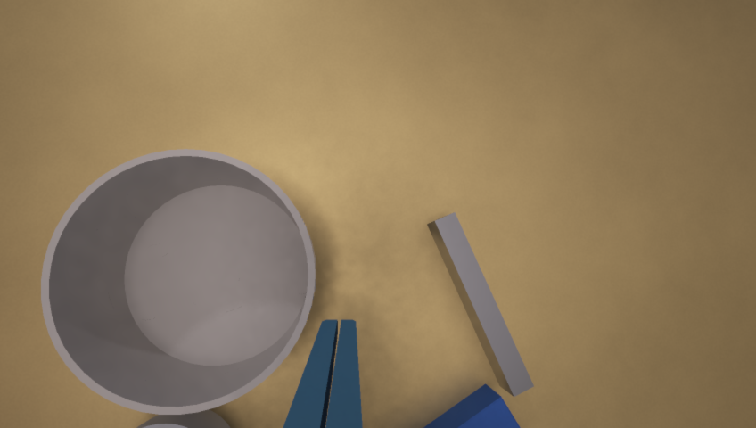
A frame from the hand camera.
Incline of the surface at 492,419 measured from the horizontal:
0°
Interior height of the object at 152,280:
3.5cm
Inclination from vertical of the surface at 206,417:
6°
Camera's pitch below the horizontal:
81°
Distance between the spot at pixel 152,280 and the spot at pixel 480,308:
11.7cm
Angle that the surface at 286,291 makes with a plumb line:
90°
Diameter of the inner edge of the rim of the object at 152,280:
6.8cm
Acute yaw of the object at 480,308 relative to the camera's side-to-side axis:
66°
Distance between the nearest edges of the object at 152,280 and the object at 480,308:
4.5cm
